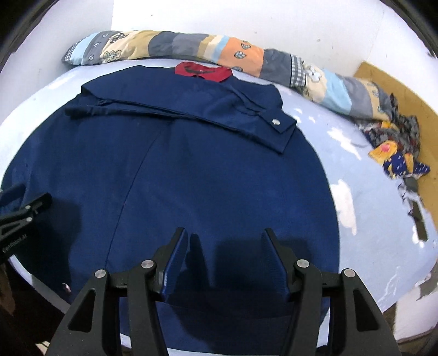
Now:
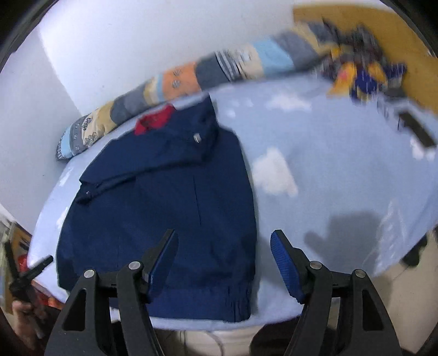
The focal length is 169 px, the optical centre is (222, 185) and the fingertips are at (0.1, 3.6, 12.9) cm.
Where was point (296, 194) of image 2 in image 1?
[356, 234]
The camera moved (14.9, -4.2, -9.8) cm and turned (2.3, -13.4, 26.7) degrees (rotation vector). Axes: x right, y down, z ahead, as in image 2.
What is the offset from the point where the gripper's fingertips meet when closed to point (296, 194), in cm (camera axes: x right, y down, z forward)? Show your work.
Match in image 1: (356, 234)
Lens distortion: too large to triangulate
Depth by eye ≈ 22.9 cm
Right of the camera ≈ 10.8 cm
Down from the camera ≈ 1.2 cm
From the fingertips = (right, down, depth) - fingertips = (10.8, 1.2, 22.9) - (0.1, 3.6, 12.9) = (10.7, -2.4, 10.0) cm
Between the fingers? no
